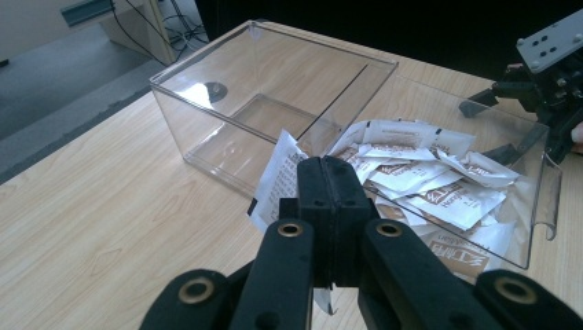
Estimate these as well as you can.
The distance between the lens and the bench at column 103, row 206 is 31.9 centimeters.
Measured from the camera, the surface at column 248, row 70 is 39.1 centimeters away.
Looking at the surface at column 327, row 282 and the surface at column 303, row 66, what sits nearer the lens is the surface at column 327, row 282.
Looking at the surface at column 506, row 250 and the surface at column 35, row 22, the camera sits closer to the surface at column 506, row 250.
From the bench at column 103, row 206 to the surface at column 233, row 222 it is 14.4 centimeters.
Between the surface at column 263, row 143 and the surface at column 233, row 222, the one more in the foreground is the surface at column 263, row 143.
